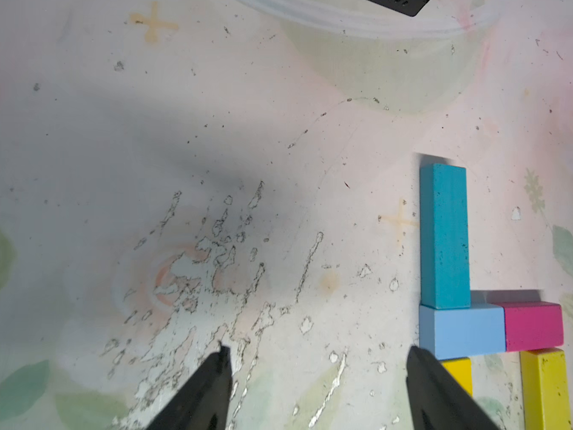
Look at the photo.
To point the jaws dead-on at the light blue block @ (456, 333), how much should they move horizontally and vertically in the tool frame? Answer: Right 3.4in; down 2.8in.
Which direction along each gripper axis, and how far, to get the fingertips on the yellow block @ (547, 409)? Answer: Right 6.2in; down 5.2in; forward 1.9in.
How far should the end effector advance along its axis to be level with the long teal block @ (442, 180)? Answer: 4.3in.
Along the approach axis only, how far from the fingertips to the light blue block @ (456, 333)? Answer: 2.3in.
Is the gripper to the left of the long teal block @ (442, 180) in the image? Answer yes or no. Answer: Yes.
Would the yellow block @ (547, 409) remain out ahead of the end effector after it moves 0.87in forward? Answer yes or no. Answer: Yes.
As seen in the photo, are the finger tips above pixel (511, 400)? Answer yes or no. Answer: Yes.
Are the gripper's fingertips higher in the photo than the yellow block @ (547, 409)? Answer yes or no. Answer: Yes.
